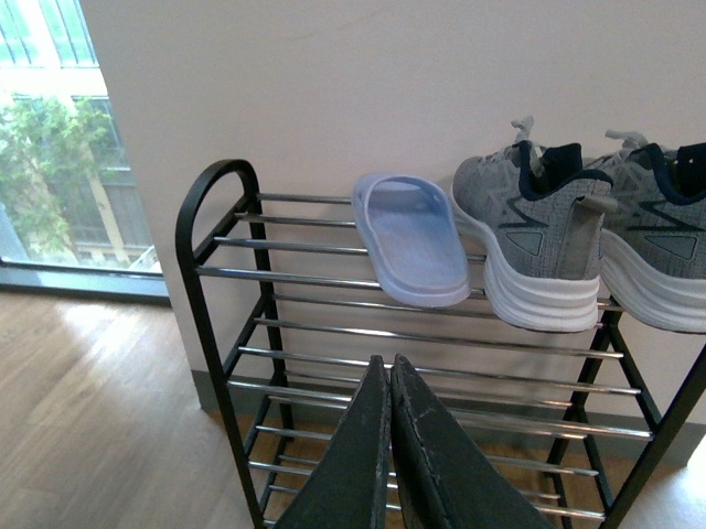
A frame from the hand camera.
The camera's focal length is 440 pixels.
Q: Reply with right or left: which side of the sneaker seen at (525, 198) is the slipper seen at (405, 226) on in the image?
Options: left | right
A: left
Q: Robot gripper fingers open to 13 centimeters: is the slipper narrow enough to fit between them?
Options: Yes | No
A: Yes
